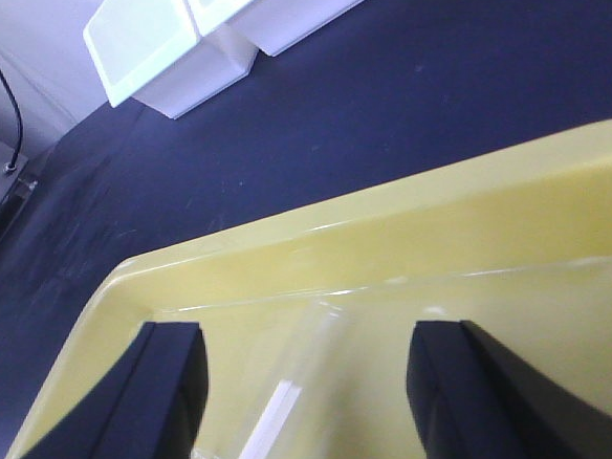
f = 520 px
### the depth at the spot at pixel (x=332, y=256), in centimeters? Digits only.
19.1

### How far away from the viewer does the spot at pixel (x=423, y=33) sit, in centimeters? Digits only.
26.6

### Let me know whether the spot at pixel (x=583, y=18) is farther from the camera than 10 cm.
yep

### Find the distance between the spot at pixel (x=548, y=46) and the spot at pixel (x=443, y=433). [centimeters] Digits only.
17.2

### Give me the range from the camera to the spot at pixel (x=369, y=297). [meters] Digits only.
0.193

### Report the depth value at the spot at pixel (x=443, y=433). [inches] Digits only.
3.4

